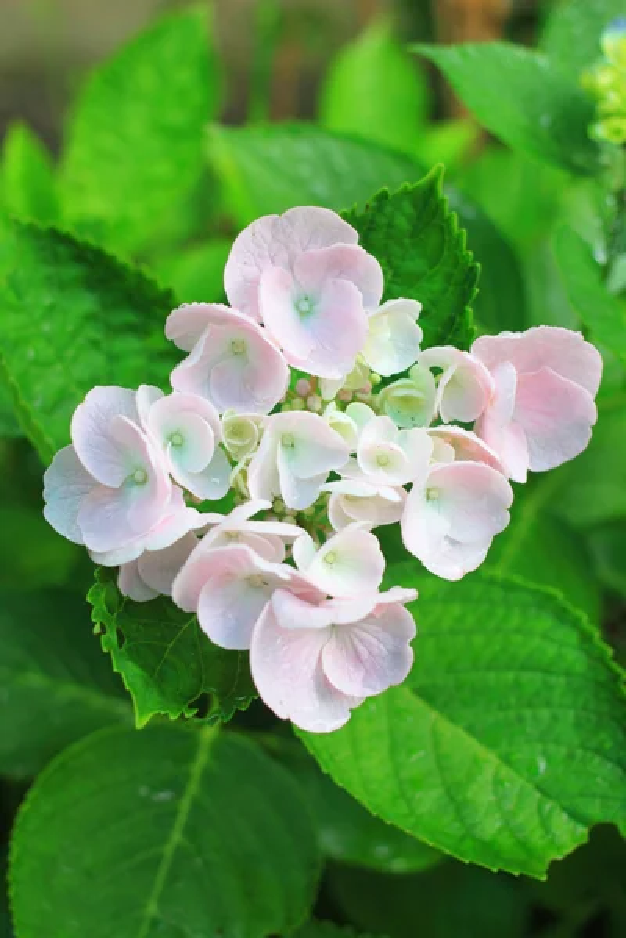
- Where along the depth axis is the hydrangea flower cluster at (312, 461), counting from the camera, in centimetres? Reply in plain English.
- Depth: 35.9 centimetres.
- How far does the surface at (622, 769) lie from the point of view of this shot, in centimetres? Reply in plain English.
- About 40.1 centimetres from the camera.
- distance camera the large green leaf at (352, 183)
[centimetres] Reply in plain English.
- Its depth is about 53.2 centimetres.
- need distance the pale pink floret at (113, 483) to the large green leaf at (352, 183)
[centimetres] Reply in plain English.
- roughly 20.9 centimetres
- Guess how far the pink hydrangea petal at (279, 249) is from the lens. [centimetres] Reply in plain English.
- The depth is 37.0 centimetres.
